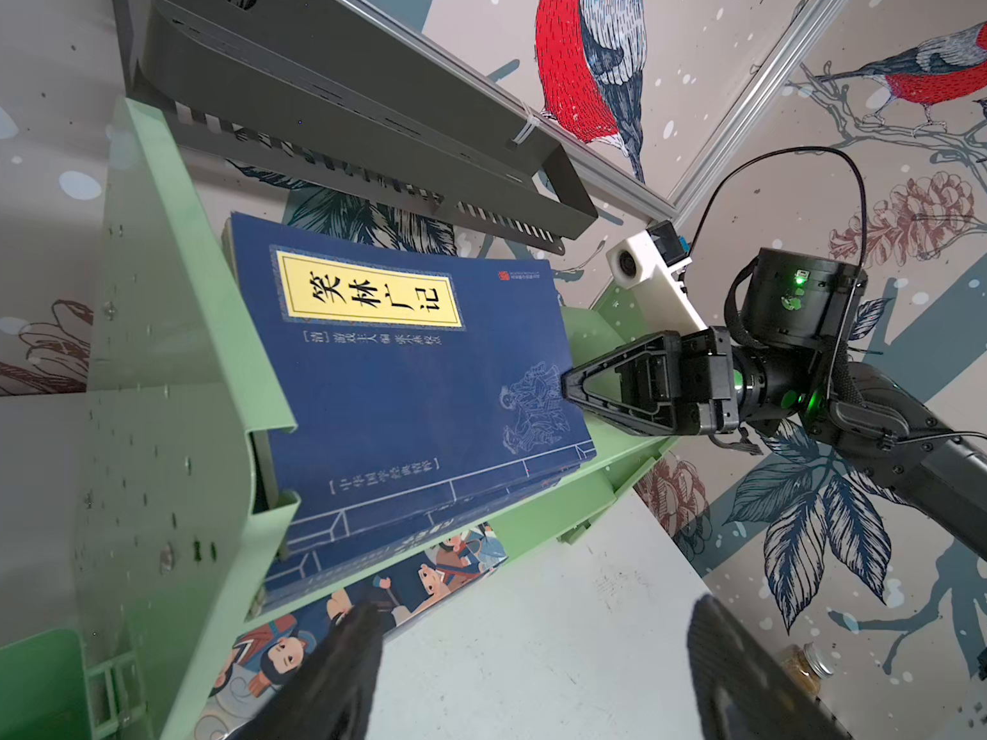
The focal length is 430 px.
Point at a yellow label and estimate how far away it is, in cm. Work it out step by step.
Location: (332, 290)
Edges: (281, 283), (458, 310)
Span in the image = sqrt((458 - 281)^2 + (310 - 283)^2) = 179 px
Physical span ≈ 8.6 cm
Depth = focal length * physical span / span in the image = 430 * 8.6 / 179 = 20.7 cm
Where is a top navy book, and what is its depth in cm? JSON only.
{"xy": [417, 349], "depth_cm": 21.7}
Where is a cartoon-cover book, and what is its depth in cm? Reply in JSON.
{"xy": [417, 581], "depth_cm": 32.7}
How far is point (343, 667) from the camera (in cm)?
7.6
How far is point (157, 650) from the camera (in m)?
0.173
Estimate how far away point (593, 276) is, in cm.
89.5
